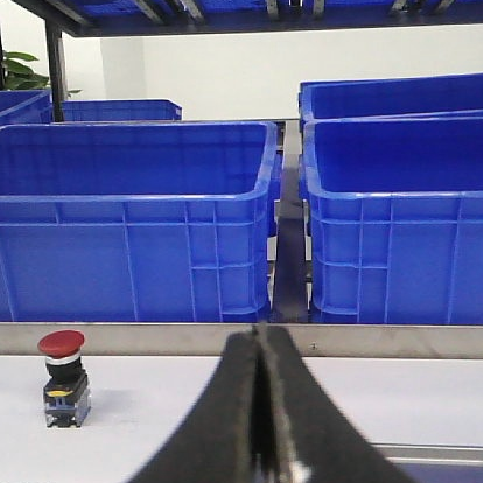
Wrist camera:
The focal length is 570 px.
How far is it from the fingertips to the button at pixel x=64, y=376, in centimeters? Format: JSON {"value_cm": 42.0}
